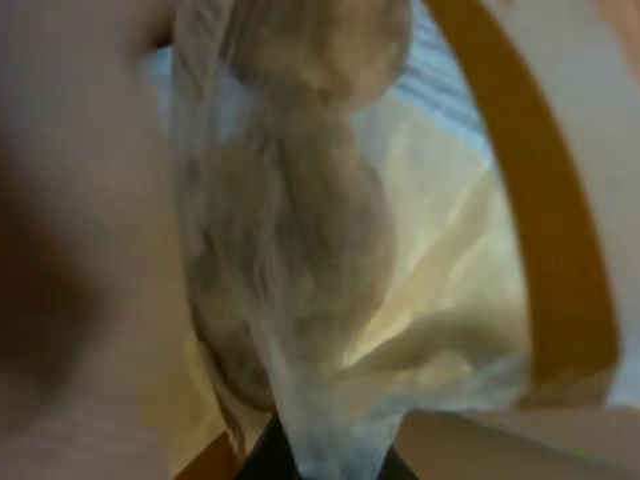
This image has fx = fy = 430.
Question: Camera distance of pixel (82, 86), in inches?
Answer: The estimated depth of pixel (82, 86) from the camera is 7.0 inches.

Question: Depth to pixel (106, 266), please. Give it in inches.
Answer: The z-distance from the camera to pixel (106, 266) is 7.9 inches.

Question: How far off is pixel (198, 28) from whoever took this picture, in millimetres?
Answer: The distance between the lens and pixel (198, 28) is 209 millimetres.

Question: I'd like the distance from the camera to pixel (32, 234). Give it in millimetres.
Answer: Along the camera's viewing axis, pixel (32, 234) is 169 millimetres out.

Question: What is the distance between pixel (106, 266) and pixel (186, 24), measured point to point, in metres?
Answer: Pixel (106, 266) and pixel (186, 24) are 0.122 metres apart.

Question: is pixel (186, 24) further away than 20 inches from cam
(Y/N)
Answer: N.

